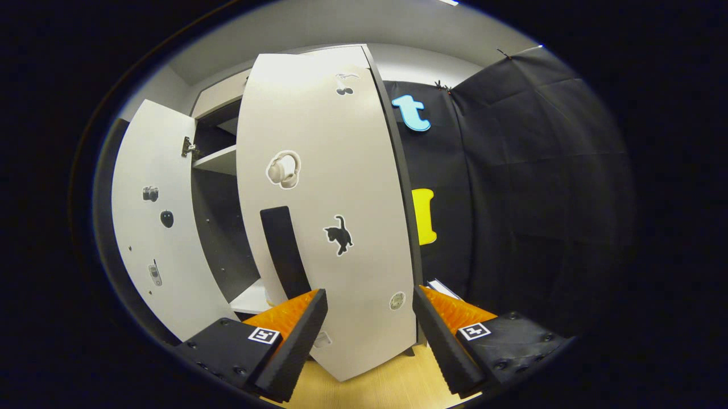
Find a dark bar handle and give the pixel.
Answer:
[284, 250]

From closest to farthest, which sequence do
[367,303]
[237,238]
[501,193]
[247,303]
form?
[367,303] < [247,303] < [237,238] < [501,193]

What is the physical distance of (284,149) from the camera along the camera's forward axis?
23.1cm

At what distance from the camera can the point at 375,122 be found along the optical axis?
11.71 inches

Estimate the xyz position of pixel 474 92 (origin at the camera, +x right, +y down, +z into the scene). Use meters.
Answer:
(0.622, -0.749, 0.668)

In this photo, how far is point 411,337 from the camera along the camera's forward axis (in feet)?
1.12

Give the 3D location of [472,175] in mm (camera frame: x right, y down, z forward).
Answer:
(590, -210, 852)

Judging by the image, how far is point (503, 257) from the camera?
71.5cm

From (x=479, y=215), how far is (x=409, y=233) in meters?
0.75

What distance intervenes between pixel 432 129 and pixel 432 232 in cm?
60.0

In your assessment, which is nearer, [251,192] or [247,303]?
[251,192]

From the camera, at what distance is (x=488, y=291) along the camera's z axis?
0.78 m

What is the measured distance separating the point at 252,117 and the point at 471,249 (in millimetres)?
1144

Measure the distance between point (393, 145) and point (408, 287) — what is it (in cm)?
31.4

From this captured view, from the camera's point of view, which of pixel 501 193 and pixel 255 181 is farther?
pixel 501 193

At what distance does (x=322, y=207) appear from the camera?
0.26 m

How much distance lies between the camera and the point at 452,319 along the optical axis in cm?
7.8

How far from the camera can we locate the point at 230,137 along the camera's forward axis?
487mm
